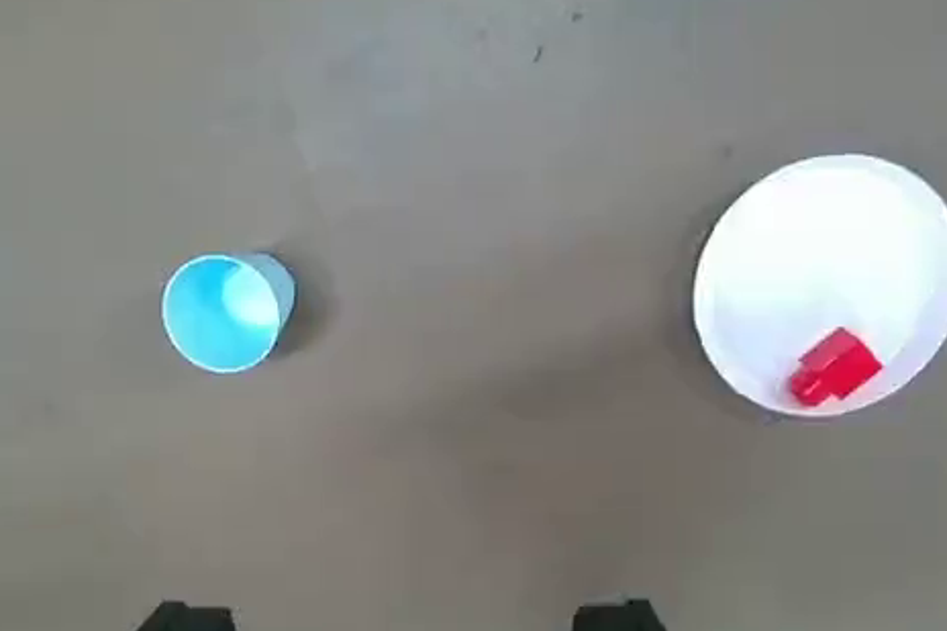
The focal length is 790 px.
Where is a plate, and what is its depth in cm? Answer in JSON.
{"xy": [860, 217], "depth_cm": 54.2}
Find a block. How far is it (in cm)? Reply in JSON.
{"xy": [835, 370], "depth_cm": 55.0}
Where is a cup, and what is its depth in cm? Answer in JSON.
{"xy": [225, 315], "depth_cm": 56.0}
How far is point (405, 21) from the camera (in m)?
0.53
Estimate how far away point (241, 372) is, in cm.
60.3
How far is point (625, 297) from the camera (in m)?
0.57
